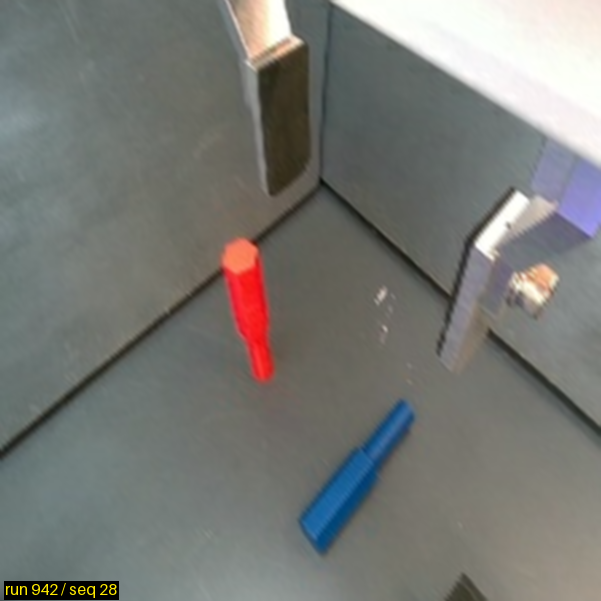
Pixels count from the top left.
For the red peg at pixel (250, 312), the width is 21mm.
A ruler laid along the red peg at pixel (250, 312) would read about 98mm.
